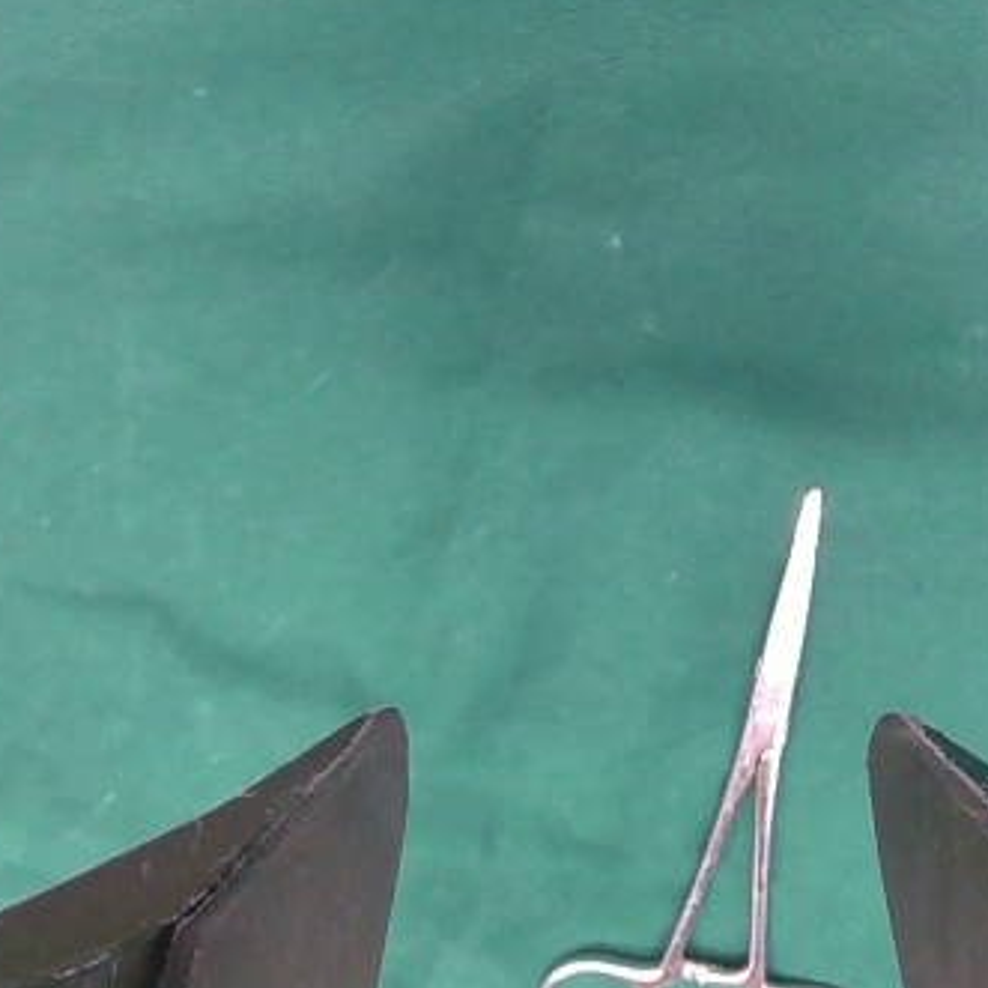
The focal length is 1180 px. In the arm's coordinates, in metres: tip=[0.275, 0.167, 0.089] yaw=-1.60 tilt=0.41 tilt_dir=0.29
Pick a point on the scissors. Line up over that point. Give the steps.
Scissors: at (765, 729)
Going straight down, the gripper lands at: (699, 503)
Gap right in the image ≈ 0.015 m
Gap up in the image ≈ -0.052 m
Image right, in the arm's axes = (cos(yaw), sin(yaw)) = (cos(-1.60), sin(-1.60)) = (-0.029, -1.000)
Image up, in the arm's axes = (-sin(yaw), cos(yaw)) = (1.000, -0.029)
Move = gap right × image right + gap up × image up = 0.015 × (-0.029, -1.000) + (-0.052) × (1.000, -0.029) = (-0.052, -0.013) m
Goal = tip + move = (0.275, 0.167) + (-0.052, -0.013) = (0.223, 0.154) m
Distance to move = √((-0.052)² + (-0.013)²) = 0.054 m
Already lined up (within 0.02 m)? 0.054 ≥ 0.02, so no
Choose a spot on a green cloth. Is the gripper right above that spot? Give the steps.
Green cloth: at (356, 291)
Going straight down, the gripper lands at: (699, 503)
Gap right in the image ≈ -0.060 m
Gap up in the image ≈ 0.038 m
Image right, in the arm's axes = (cos(yaw), sin(yaw)) = (cos(-1.60), sin(-1.60)) = (-0.029, -1.000)
Image up, in the arm's axes = (-sin(yaw), cos(yaw)) = (1.000, -0.029)
Move = gap right × image right + gap up × image up = -0.060 × (-0.029, -1.000) + 0.038 × (1.000, -0.029) = (0.040, 0.059) m
Goal = tip + move = (0.275, 0.167) + (0.040, 0.059) = (0.315, 0.226) m
Distance to move = √(0.040² + 0.059²) = 0.071 m
Lined up (within 0.02 m)? 0.071 ≥ 0.02, so no
